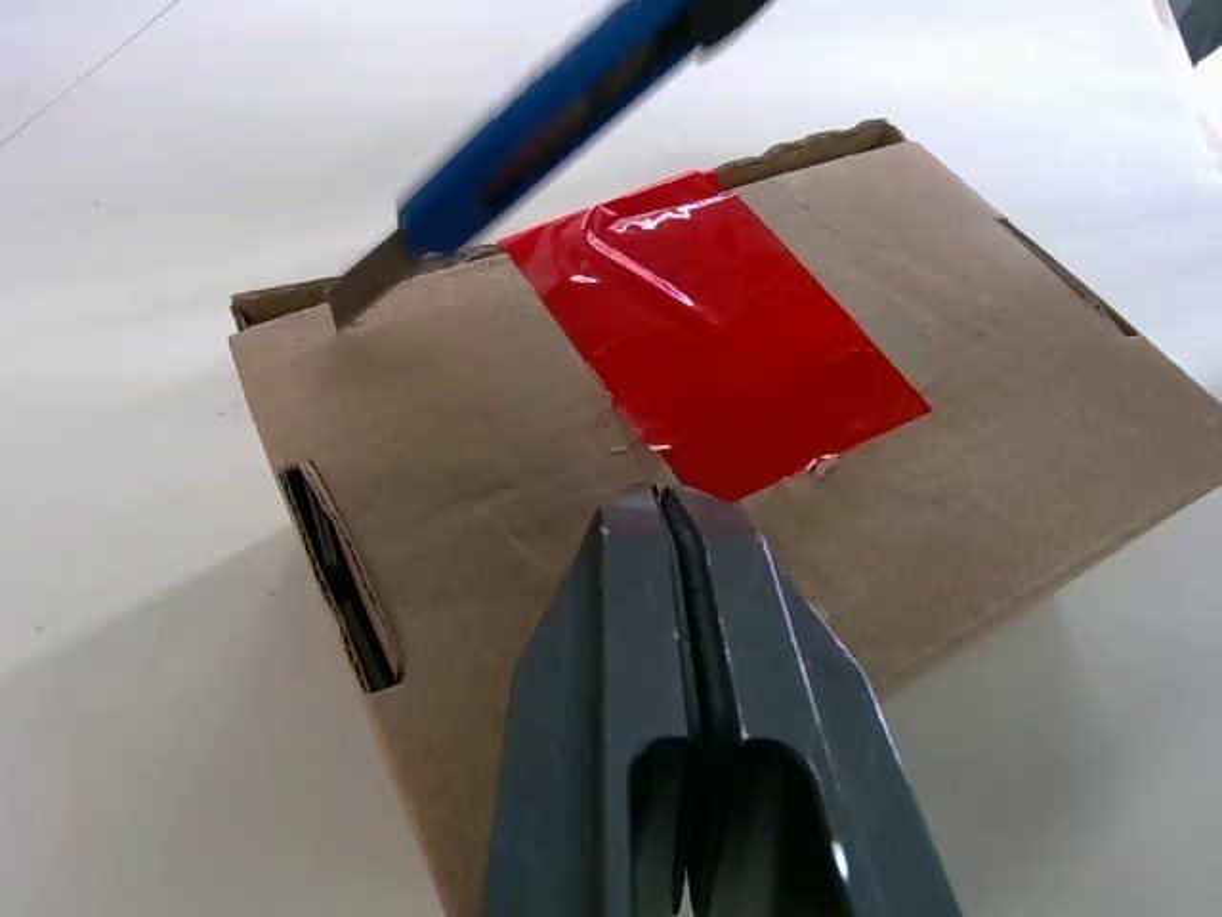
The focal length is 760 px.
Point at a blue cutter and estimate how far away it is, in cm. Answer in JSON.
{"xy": [545, 136], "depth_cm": 10.9}
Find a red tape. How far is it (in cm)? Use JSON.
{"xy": [718, 354], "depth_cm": 13.1}
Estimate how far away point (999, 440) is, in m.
0.125
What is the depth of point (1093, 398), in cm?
13.1
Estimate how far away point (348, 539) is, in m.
0.106
